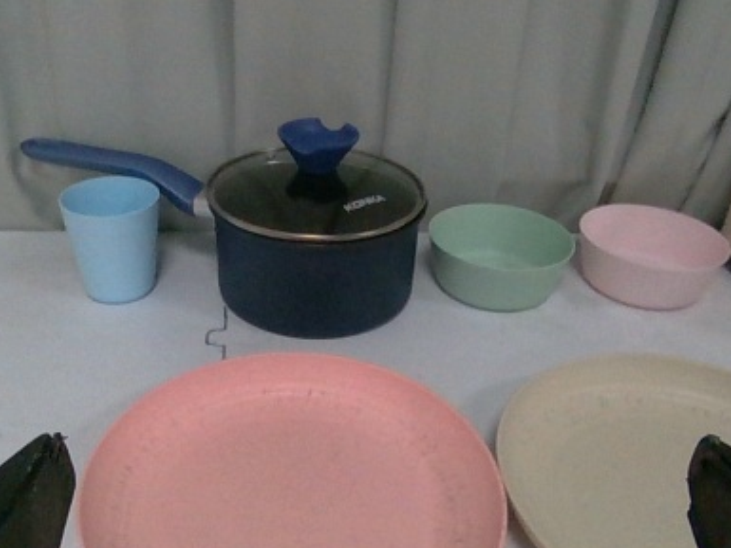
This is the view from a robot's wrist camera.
**closer to camera: the spot at (268, 281) or the beige plate near (638, 490)?**
The beige plate near (638, 490).

**Depth reading at the pink plate near (295, 507)?**
42.9cm.

**camera to the spot at (283, 236) distance pls**
52.5cm.

**Find the distance between the spot at (365, 88) and the camera.**
63.5cm.

**Range to the spot at (373, 357)?**
56.4cm.

**At what distance from the camera does the spot at (259, 507) appear?**
42.7cm.

**Estimate depth: the spot at (287, 382).**
50.6cm.

